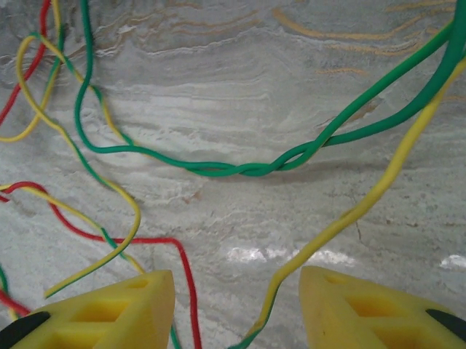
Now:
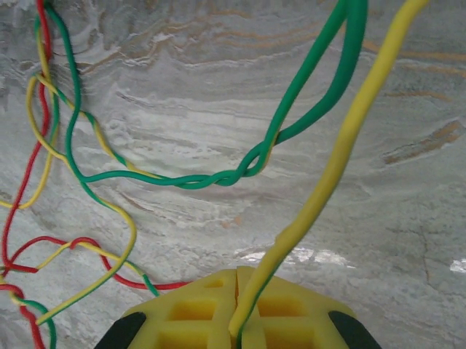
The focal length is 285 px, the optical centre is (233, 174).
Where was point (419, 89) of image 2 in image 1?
[342, 66]
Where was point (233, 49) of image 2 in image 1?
[187, 37]
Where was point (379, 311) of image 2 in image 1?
hidden
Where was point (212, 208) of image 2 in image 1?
[175, 185]
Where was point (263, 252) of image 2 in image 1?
[221, 224]
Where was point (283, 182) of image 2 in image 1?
[235, 157]
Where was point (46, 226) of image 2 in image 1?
[27, 214]
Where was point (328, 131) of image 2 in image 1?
[270, 108]
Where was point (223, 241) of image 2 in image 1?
[186, 216]
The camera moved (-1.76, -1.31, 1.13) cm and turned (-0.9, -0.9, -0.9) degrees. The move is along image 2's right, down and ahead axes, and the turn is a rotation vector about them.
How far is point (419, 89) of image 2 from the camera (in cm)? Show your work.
In image 1: (342, 66)
Lens distortion: small
Without the rotation = (342, 66) rotated by (0.9, 0.9, 0.9) degrees = (350, 62)
Disparity in x = 350 - 419 = -69 px
Pixels from centre = 350 - 233 = 117 px
Depth = (focal length * move right - pixels from centre * move ahead) / disparity = (285 * (-1.76) - 117 * 1.13) / (-69) = (-501.6 - 132.21) / (-69) = -633.81 / (-69) = 9.2 cm
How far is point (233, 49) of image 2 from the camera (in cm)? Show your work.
In image 1: (187, 37)
Lens distortion: small
Without the rotation = (187, 37) rotated by (0.9, 0.9, 0.9) degrees = (193, 31)
Disparity in x = 193 - 233 = -40 px
Pixels from centre = 193 - 233 = -40 px
Depth = (focal length * move right - pixels from centre * move ahead) / disparity = (285 * (-1.76) - (-40) * 1.13) / (-40) = (-501.6 - (-45.2)) / (-40) = -456.4 / (-40) = 11.4 cm
